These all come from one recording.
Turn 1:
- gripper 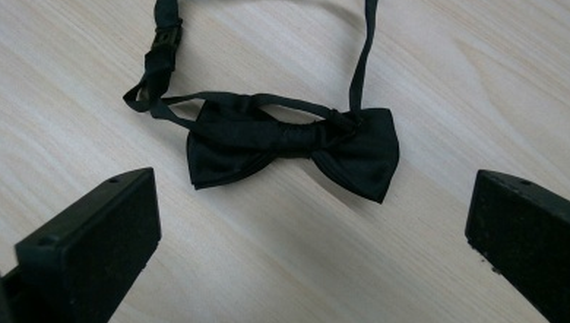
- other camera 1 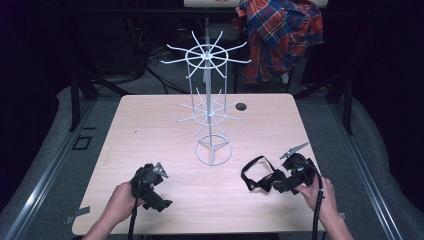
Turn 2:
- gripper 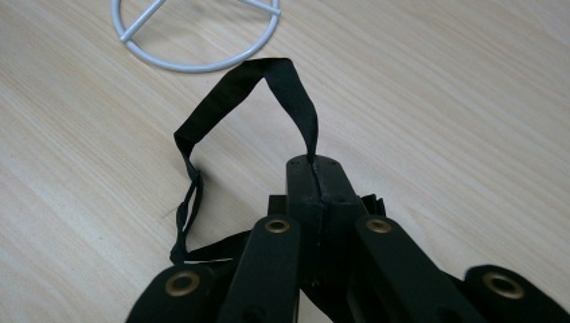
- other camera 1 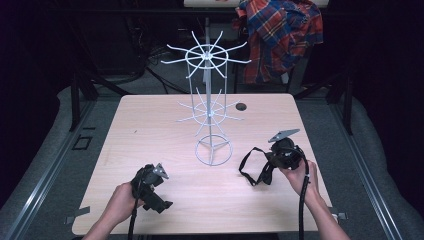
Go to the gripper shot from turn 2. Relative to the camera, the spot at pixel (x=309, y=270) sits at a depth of 84 millimetres.
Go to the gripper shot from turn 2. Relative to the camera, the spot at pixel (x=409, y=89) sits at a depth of 233 millimetres.
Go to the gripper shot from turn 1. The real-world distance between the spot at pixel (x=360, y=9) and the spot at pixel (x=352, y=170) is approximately 88 millimetres.
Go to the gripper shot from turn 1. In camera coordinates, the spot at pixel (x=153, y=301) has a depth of 154 millimetres.
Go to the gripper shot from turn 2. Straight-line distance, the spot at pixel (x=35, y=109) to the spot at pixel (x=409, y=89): 278 millimetres.
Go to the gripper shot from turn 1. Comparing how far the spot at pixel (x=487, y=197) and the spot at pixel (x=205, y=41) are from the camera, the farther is the spot at pixel (x=205, y=41).
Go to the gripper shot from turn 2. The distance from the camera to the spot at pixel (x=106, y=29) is 230 millimetres.
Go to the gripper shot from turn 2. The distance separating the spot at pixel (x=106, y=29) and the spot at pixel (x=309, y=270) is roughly 249 millimetres.
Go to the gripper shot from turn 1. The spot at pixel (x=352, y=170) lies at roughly 146 millimetres from the camera.
